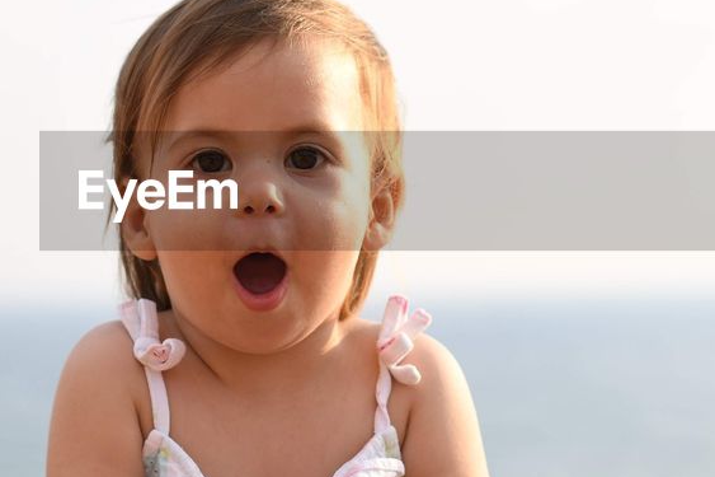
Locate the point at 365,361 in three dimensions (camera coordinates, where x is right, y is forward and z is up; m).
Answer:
(0.01, 1.83, -0.14)

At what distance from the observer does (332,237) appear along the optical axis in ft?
5.66

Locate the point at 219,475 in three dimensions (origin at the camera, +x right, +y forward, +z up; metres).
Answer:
(-0.15, 1.72, -0.25)

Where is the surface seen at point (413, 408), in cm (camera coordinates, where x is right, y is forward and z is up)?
(6, 180, -19)

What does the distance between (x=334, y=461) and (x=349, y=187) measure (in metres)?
0.30

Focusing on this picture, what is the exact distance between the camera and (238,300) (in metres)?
1.71

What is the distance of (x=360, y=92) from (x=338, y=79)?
0.18 feet

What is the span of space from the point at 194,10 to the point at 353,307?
1.35ft

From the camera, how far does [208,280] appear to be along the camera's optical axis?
1.71 metres

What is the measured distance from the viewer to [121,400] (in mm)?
1725

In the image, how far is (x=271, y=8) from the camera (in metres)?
1.76

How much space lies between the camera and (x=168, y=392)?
5.77 feet

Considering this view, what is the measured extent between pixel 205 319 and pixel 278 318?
8cm

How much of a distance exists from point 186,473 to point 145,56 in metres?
0.48

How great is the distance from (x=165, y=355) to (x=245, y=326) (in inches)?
4.0

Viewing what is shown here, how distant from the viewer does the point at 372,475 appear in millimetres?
1709

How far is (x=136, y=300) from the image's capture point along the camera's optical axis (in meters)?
1.84

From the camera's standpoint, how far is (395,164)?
1927 millimetres
